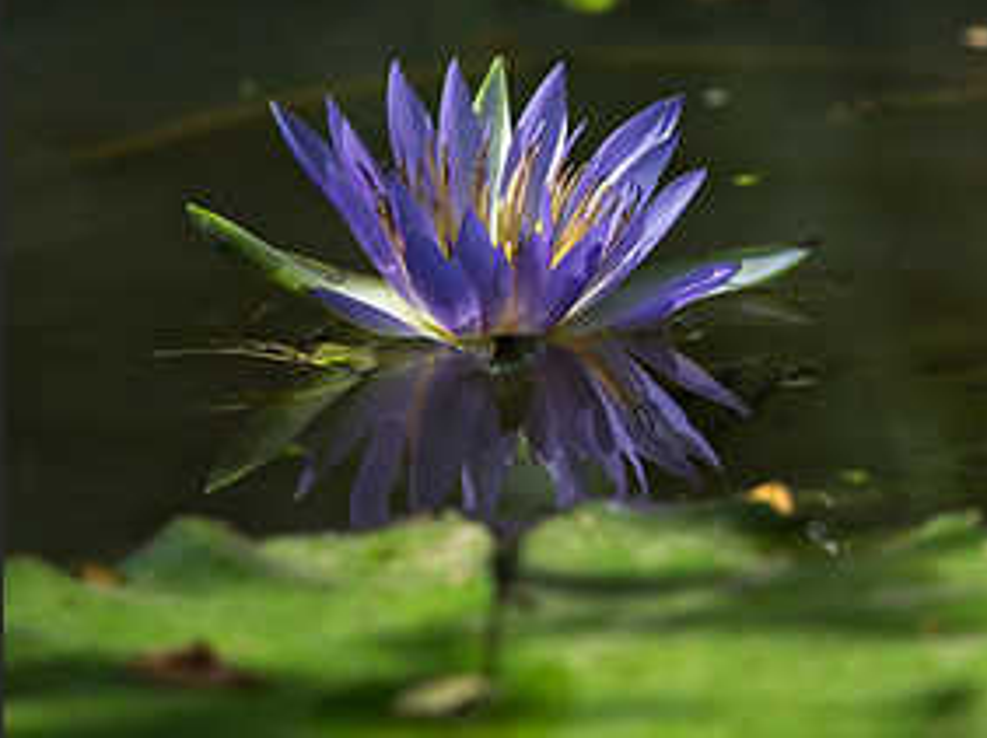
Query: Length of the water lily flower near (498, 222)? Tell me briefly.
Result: 12.9 cm end to end.
